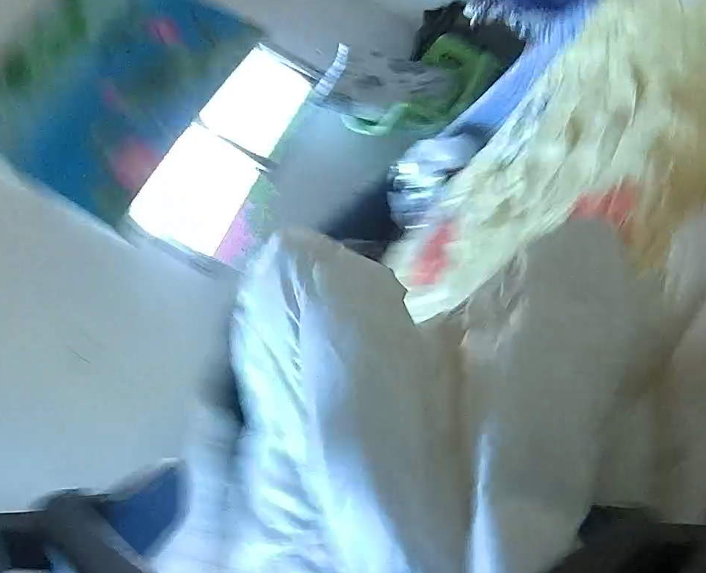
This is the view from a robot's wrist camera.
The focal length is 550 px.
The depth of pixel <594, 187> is 0.36 meters.
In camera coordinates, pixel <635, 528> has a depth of 0.07 meters.
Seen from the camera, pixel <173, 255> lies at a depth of 2.29 meters.
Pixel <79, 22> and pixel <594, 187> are 2.80 meters apart.
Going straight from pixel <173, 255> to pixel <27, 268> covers 0.67 meters.
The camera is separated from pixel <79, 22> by 2.32 meters.
